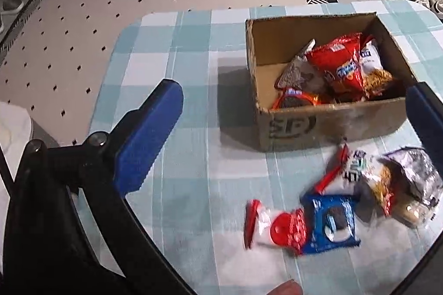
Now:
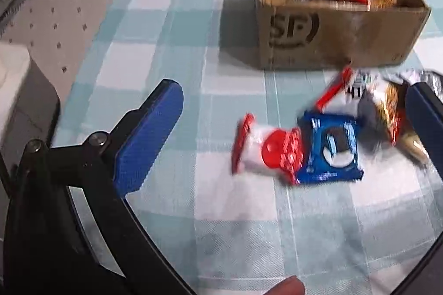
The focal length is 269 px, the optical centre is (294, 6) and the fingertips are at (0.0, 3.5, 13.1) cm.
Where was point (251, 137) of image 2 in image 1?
[260, 221]
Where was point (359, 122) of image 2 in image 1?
[355, 199]
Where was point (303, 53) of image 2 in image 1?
[301, 139]
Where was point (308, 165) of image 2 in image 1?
[311, 242]
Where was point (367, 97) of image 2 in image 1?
[362, 181]
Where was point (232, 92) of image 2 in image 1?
[236, 175]
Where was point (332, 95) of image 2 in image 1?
[330, 179]
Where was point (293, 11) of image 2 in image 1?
[290, 115]
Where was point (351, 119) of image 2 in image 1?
[348, 197]
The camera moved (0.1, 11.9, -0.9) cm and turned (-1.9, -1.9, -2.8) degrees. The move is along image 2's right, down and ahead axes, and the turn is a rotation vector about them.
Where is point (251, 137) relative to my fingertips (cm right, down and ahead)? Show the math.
Match in image 1: (260, 221)
Lens distortion: too large to triangulate
Estimated depth ≈ 28.7 cm
Right of the camera ≈ -5.1 cm
Down from the camera ≈ 15.5 cm
Offset = (right, down, depth) − fingertips = (-5.1, 15.5, 28.7) − (0.0, 3.5, 13.1) = (-5.1, 12.0, 15.6) cm
Is that point where the fingertips would close? no
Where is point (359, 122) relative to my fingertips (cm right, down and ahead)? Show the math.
Match in image 1: (355, 199)
Lens distortion: too large to triangulate
Estimated depth ≈ 32.7 cm
Right of the camera ≈ 8.6 cm
Down from the camera ≈ 15.6 cm
Offset = (right, down, depth) − fingertips = (8.6, 15.6, 32.7) − (0.0, 3.5, 13.1) = (8.6, 12.1, 19.6) cm
Is that point where the fingertips would close? no
